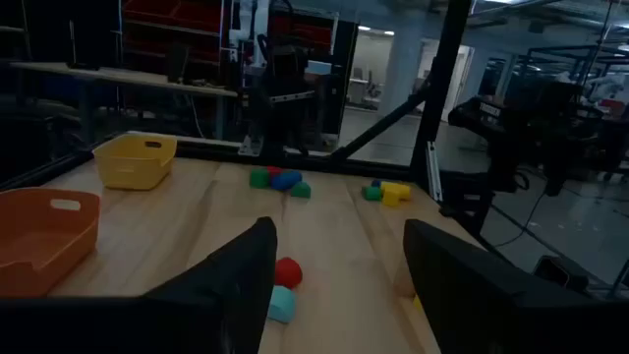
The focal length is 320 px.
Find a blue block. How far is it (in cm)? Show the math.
Location: (282, 296)
Edge pixels: (279, 321), (286, 288)
Span in pixels = √((286 − 279)² + (321 − 288)²) = 34 px
Physical span ≈ 3.2 cm
Distance from the camera = focal length × physical span ÷ span in pixels = 320 × 3.2 ÷ 34 = 30.1 cm
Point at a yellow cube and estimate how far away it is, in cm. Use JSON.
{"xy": [391, 195], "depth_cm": 64.7}
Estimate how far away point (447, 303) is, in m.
0.080
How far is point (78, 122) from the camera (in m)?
3.162
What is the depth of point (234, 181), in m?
0.637
